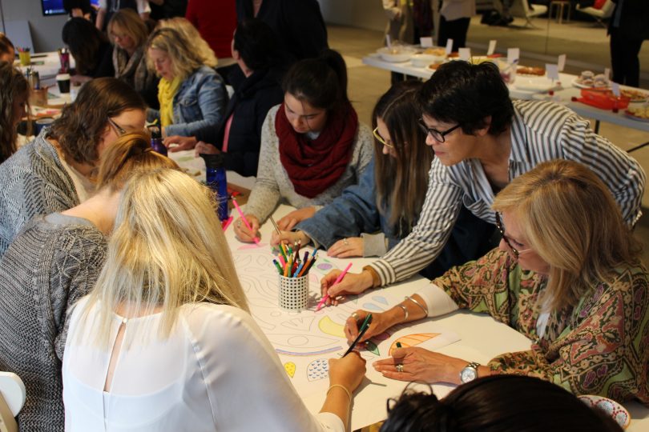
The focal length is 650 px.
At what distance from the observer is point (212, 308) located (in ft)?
4.14

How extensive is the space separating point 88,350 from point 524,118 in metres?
1.45

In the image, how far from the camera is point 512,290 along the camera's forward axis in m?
1.86

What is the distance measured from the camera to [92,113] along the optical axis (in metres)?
2.27

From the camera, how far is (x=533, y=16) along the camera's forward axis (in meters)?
8.05

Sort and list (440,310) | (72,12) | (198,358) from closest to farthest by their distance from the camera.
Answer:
(198,358) → (440,310) → (72,12)

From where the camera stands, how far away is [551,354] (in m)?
1.66

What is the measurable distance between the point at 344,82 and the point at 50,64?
12.6ft

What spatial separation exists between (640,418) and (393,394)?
0.58 m

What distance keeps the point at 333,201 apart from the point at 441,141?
0.71m

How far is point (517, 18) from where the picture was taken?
8.19 meters

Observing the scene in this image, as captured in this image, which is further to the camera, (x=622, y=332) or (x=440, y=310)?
(x=440, y=310)

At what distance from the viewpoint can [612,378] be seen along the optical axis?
4.90 ft

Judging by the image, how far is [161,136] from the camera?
3.36 meters

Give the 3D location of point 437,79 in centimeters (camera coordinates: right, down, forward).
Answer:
(34, -41, 198)

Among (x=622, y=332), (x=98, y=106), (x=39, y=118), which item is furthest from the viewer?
(x=39, y=118)

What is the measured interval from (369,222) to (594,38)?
19.4 ft

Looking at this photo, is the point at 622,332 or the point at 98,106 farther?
the point at 98,106

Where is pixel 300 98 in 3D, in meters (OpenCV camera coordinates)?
(-0.09, -0.47, 2.61)

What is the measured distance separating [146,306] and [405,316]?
2.85 ft

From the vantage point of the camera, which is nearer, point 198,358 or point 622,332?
point 198,358

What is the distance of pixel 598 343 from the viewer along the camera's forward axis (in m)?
1.49

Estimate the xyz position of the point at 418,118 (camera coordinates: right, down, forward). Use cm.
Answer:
(32, -33, 223)
